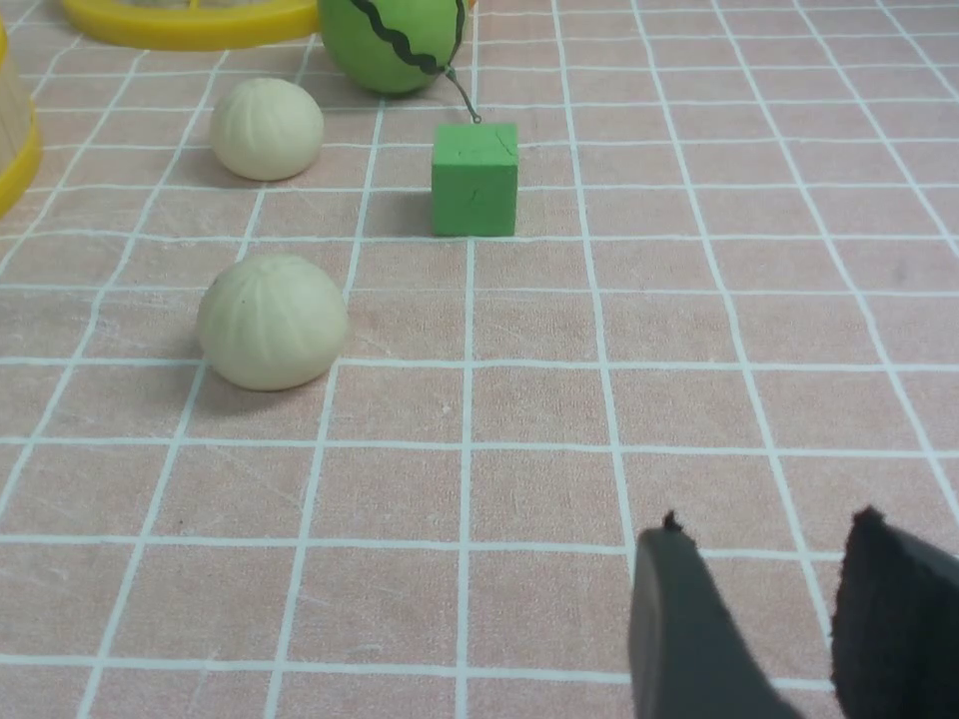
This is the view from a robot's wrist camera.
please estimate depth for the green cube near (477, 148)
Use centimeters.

38.5 centimeters

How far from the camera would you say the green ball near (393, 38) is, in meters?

0.450 meters

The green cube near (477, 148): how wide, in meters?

0.036 meters

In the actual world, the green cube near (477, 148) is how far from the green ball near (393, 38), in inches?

4.0 inches

